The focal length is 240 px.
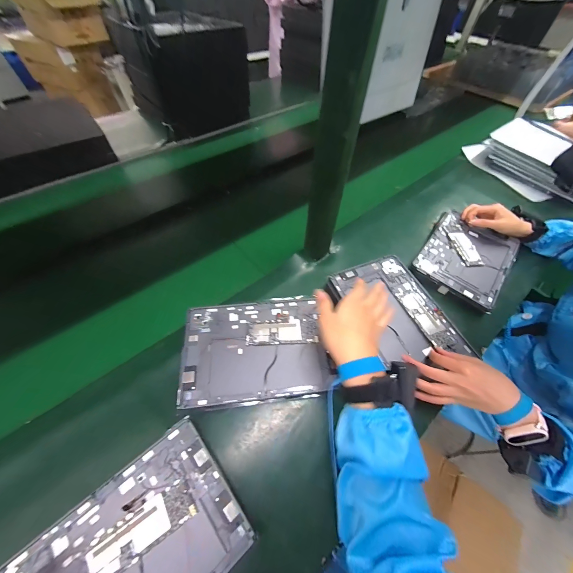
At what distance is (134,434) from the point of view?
1.625 ft

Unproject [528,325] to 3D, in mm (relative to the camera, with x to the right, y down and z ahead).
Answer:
(557, 89, 563)

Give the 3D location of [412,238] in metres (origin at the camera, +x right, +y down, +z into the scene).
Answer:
(0.312, -0.120, 0.606)

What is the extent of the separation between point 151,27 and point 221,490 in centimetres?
102.3

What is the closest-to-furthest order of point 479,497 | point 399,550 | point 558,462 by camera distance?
1. point 399,550
2. point 558,462
3. point 479,497

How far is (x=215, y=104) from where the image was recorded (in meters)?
0.889

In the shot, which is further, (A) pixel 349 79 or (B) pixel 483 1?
(B) pixel 483 1

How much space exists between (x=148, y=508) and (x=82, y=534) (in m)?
0.073

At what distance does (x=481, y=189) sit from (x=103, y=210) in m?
1.231

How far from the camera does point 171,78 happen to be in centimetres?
74.7

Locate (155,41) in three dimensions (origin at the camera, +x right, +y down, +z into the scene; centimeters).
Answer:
(-35.5, -66.3, 66.1)

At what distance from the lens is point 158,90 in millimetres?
740

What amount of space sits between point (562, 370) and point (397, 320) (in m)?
0.281

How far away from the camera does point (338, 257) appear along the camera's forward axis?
21.76 inches

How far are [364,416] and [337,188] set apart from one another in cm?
34.0

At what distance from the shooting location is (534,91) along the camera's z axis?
2.489 ft

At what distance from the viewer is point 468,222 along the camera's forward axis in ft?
1.902

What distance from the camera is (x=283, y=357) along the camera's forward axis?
40.5cm

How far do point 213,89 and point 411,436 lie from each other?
111.0cm

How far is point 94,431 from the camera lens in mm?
438

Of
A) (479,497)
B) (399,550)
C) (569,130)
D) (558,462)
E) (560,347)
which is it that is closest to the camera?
(399,550)

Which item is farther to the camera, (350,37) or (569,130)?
(569,130)
